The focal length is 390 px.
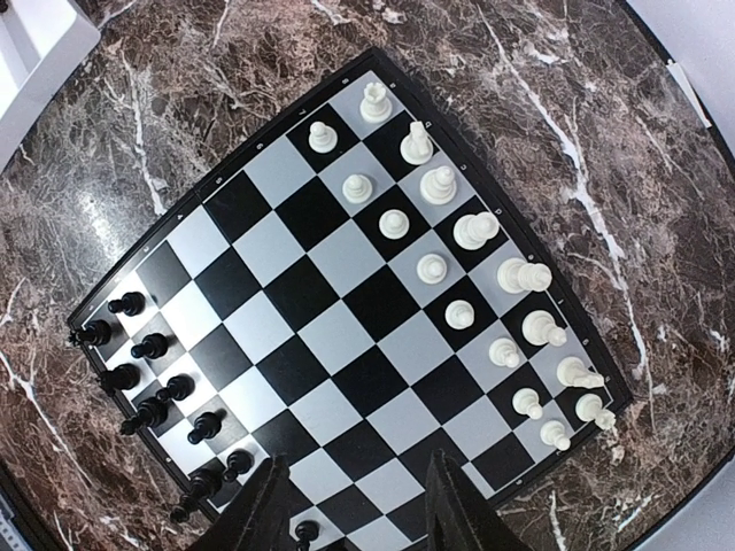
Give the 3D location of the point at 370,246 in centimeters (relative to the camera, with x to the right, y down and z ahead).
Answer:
(0.7, -1.6, 21.4)

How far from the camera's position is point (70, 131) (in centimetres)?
24.4

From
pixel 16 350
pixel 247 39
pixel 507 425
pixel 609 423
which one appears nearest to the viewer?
pixel 609 423

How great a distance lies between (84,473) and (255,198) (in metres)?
0.279

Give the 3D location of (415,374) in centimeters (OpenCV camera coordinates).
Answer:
(3.3, 5.5, 21.4)

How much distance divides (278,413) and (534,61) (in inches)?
11.03

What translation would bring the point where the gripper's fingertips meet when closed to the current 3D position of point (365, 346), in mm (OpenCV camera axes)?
(5, -13, 122)

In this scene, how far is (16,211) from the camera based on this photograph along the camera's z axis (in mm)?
250

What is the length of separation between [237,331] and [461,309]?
127 millimetres

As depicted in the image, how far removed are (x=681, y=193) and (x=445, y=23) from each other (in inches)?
8.18

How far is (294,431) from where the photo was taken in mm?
220

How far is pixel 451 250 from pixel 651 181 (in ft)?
0.532

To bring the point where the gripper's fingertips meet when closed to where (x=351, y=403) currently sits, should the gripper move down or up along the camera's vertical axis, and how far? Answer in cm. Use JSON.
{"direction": "down", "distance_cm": 2.1}

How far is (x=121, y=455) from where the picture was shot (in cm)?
24.9

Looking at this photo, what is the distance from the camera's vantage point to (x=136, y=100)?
23.9 cm

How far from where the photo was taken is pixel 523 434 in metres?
0.211

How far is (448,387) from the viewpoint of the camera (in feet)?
0.700

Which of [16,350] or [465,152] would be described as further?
[16,350]

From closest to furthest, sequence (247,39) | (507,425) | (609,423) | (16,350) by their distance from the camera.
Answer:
(609,423)
(507,425)
(247,39)
(16,350)

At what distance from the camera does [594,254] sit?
8.71 inches

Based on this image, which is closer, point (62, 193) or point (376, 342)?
point (376, 342)

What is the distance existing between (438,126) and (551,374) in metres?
0.159

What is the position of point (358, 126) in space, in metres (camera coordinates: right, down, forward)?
(0.001, -0.085, 0.213)

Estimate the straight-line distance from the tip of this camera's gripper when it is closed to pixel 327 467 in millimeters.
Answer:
143

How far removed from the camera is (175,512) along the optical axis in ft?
0.608

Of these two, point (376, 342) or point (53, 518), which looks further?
point (53, 518)

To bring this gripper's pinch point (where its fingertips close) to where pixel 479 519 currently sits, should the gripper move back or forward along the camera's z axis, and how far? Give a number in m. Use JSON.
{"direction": "back", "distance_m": 0.030}
